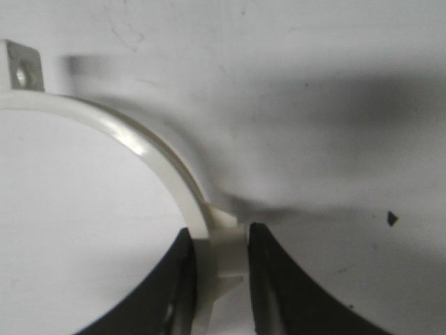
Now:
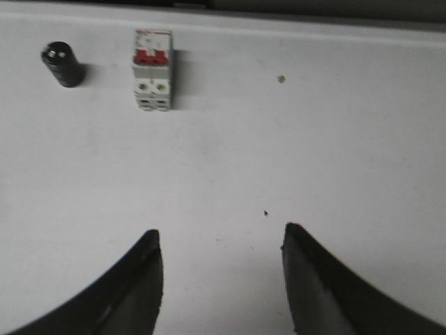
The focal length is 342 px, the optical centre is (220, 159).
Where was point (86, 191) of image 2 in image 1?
out of view
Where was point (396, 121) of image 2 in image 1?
out of view
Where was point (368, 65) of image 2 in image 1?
out of view
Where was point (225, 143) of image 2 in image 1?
[267, 11]
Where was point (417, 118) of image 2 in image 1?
out of view
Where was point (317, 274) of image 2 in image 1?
on the gripper
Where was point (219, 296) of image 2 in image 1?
out of view
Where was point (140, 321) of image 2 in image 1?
on the gripper
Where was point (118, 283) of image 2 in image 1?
on the gripper
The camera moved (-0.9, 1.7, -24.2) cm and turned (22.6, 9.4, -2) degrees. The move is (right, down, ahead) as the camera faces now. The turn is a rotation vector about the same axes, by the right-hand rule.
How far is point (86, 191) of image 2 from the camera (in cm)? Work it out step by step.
Match in image 1: out of view, so can't triangulate
Estimated depth ≈ 35.6 cm
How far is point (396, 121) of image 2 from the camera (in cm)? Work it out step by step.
Match in image 1: out of view, so can't triangulate
Estimated depth ≈ 41.6 cm
